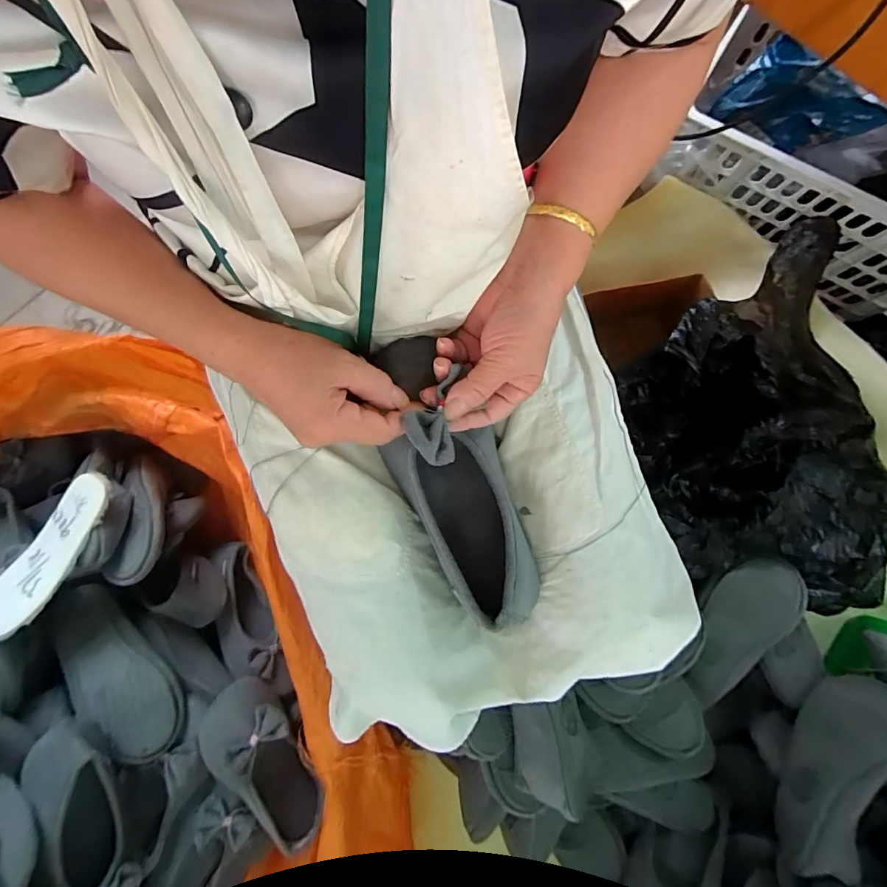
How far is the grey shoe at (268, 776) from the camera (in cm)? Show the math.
Edges: (223, 690), (300, 851)
Physical size parallel to the image plane ≈ 23.6 cm
Size in pixels = √((300 - 223)² + (851 - 690)²) = 178 px
Focal length ≈ 440 px
Distance = focal length × physical size / size in pixels = 440 × 23.6 / 178 = 58.3 cm
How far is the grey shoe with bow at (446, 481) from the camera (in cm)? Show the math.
Edges: (382, 348), (527, 616)
Physical size parallel to the image plane ≈ 23.7 cm
Size in pixels = √((527 - 382)² + (616 - 348)²) = 305 px
Distance = focal length × physical size / size in pixels = 440 × 23.7 / 305 = 34.2 cm
